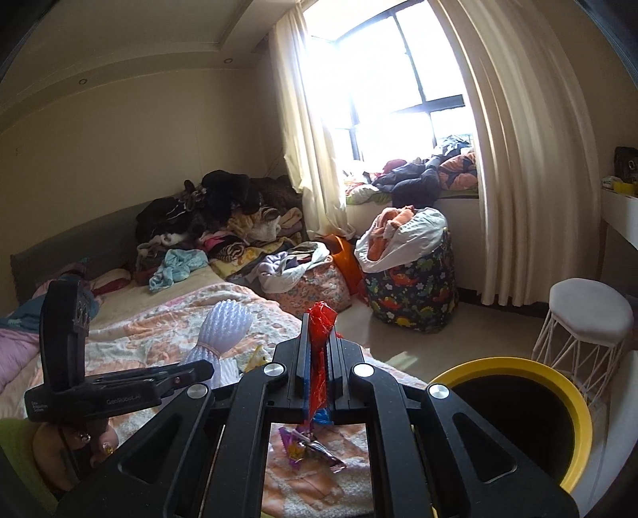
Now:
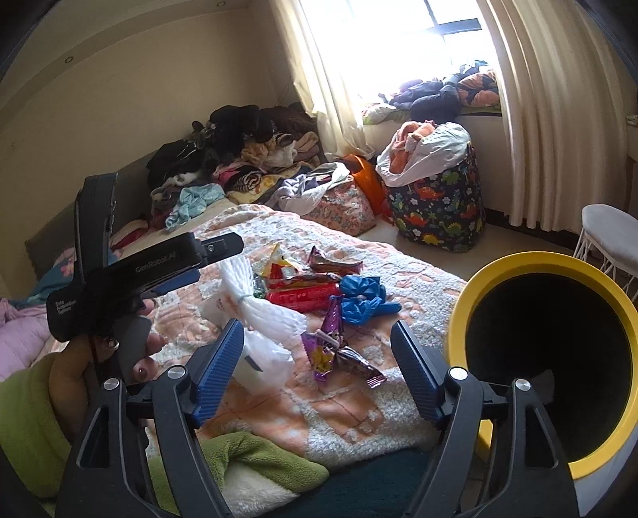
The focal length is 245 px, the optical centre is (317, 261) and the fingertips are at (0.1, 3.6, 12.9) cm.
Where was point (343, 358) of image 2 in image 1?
[312, 449]
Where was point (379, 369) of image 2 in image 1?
[340, 458]
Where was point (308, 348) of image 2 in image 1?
[284, 440]
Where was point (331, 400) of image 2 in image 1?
[302, 479]
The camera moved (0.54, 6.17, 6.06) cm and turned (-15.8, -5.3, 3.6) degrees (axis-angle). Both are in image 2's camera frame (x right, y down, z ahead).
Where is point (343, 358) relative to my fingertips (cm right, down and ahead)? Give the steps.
Same point in image 1: (312, 449)
Lens distortion: too large to triangulate
Depth by eye ≈ 21.6 cm
Right of the camera ≈ 2.4 cm
Down from the camera ≈ 9.0 cm
From the fingertips = (right, down, depth) - fingertips = (2.4, 9.0, 21.6) - (0.1, 3.6, 12.9) = (2.3, 5.4, 8.7) cm
Between the fingers? no
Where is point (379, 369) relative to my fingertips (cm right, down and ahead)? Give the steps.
Same point in image 1: (340, 458)
Lens distortion: too large to triangulate
Depth by eye ≈ 21.5 cm
Right of the camera ≈ 5.9 cm
Down from the camera ≈ 10.4 cm
From the fingertips = (right, down, depth) - fingertips = (5.9, 10.4, 21.5) - (0.1, 3.6, 12.9) = (5.8, 6.8, 8.6) cm
Between the fingers? no
